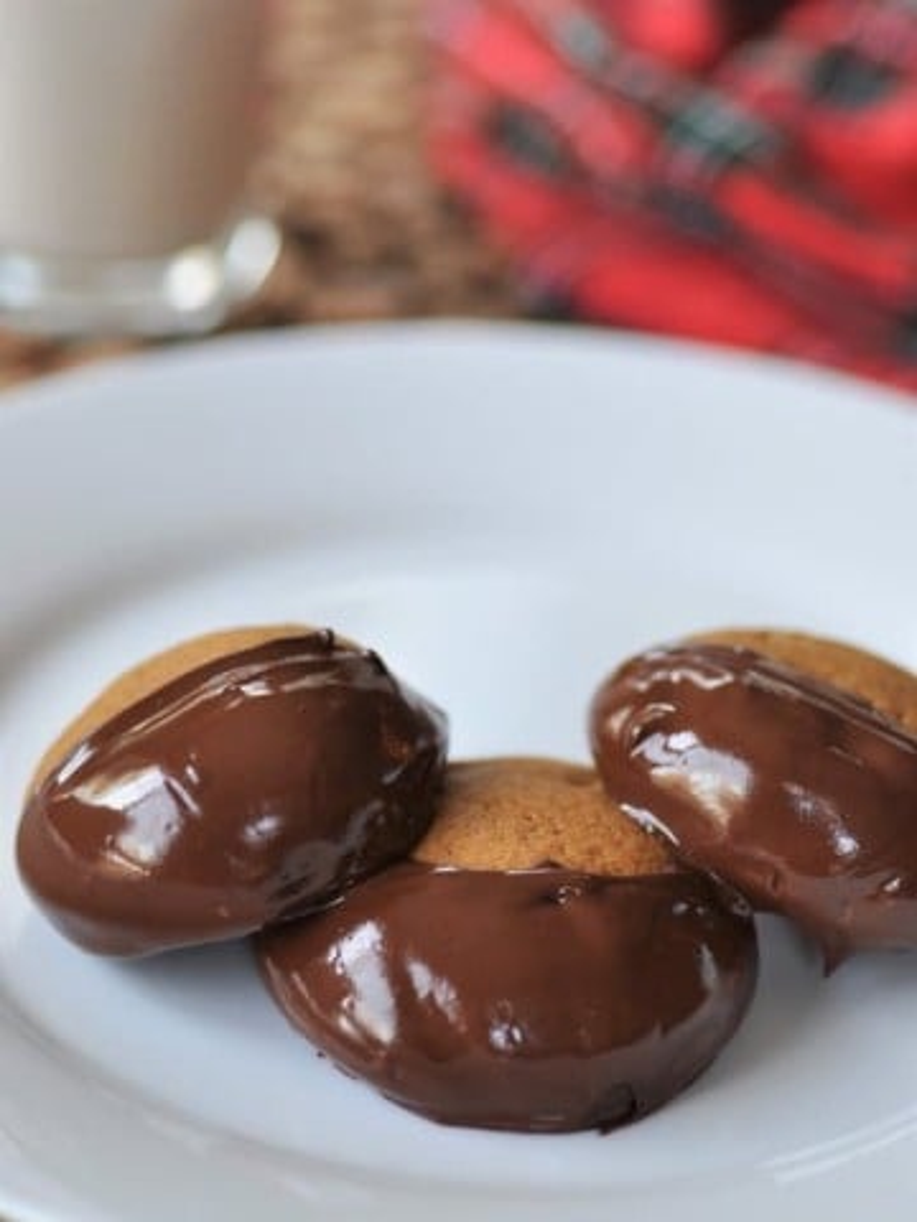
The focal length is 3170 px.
How wide must the gripper open to fit around the chocolate dipped cookie located at (x=523, y=963)? No need to be exact. Reply in plain English. Answer: About 5 cm across.
What's the range from the camera to the chocolate dipped cookie located at (x=523, y=963)? No need to be exact. Reply in plain English. Answer: Roughly 35 cm from the viewpoint.
